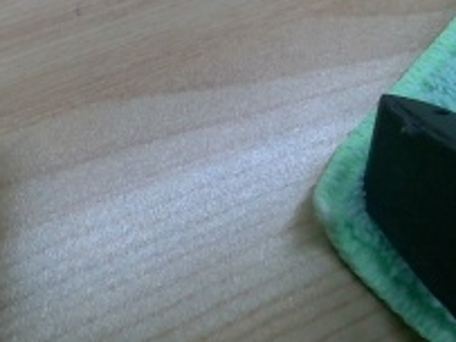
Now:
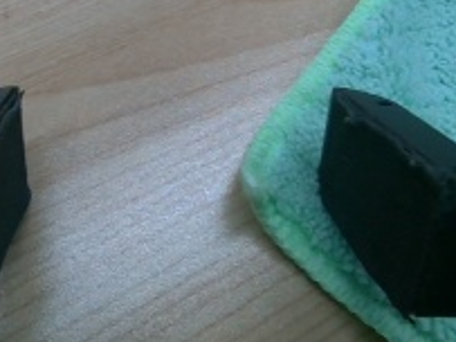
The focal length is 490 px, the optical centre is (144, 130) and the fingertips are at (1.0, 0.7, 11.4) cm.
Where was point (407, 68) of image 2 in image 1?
out of view
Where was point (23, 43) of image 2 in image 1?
[96, 43]
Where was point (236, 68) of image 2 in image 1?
[319, 85]
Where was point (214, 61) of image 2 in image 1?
[296, 77]
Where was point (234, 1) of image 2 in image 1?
[316, 13]
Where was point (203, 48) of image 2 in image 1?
[284, 61]
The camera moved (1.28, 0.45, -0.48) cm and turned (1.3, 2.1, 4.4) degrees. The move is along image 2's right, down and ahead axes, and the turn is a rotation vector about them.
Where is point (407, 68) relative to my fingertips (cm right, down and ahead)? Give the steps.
In image 1: out of view, so can't triangulate
Depth by eye ≈ 10.8 cm
Right of the camera = (x - centre x) × depth / focal length = (407 - 144) × 10.8 / 490 = 5.8 cm
Down from the camera = (y - centre y) × depth / focal length = (68 - 130) × 10.8 / 490 = -1.4 cm
From the fingertips = (right, down, depth) - fingertips = (5.8, -1.4, 10.8) - (1.0, 0.7, 11.4) = (4.8, -2.1, -0.6) cm
Is that point where the fingertips would close? no
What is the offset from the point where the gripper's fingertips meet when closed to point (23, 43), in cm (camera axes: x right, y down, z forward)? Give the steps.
In image 1: (96, 43)
Lens distortion: small
With the camera's turn undone = (96, 43) rotated by (-1.3, -2.1, -4.4) degrees = (72, 59)
Disparity in x = 72 - 23 = 49 px
Pixels from centre = 72 - 144 = -72 px
Depth = (focal length × move right - pixels from centre × move ahead) / disparity = (490 × 1.28 - (-72) × (-0.48)) / 49 = (627.2 - 34.56) / 49 = 592.64 / 49 = 12.1 cm
Right of the camera = (x - centre x) × depth / focal length = (23 - 144) × 12.1 / 490 = -3.0 cm
Down from the camera = (y - centre y) × depth / focal length = (43 - 130) × 12.1 / 490 = -2.1 cm
From the fingertips = (right, down, depth) - fingertips = (-3.0, -2.1, 12.1) - (1.0, 0.7, 11.4) = (-4.0, -2.8, 0.7) cm
Is that point where the fingertips would close? no
